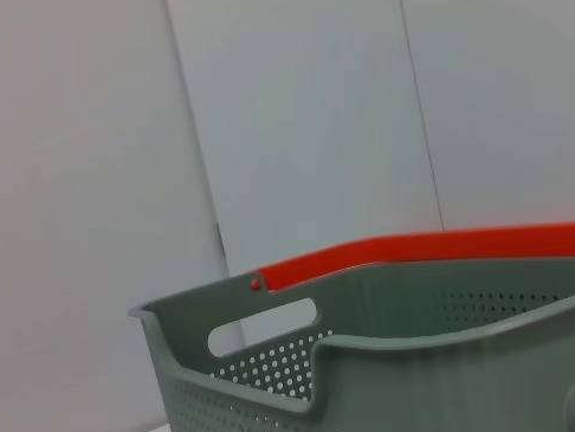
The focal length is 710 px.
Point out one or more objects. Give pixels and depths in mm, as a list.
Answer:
- orange strip (470, 246): 578 mm

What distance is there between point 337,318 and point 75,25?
0.483m

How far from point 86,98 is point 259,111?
8.55 inches

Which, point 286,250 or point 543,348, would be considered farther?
point 286,250

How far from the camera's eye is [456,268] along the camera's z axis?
1.942 ft

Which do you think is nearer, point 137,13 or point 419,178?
point 419,178

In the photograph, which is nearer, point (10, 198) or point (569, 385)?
point (569, 385)

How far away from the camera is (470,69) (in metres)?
0.561

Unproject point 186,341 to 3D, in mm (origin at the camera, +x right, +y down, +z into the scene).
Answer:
(-82, 103, 587)

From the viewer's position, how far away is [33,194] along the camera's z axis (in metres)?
0.840

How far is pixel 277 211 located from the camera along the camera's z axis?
0.825 meters

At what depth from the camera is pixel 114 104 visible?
0.891 meters

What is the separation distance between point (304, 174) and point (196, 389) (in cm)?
35.3

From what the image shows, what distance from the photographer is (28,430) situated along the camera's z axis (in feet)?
2.698

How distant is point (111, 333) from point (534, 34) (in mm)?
599

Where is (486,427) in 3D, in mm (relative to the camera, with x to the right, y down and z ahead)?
(79, 84, 281)

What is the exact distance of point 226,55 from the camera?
2.758ft

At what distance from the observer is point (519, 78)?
523mm
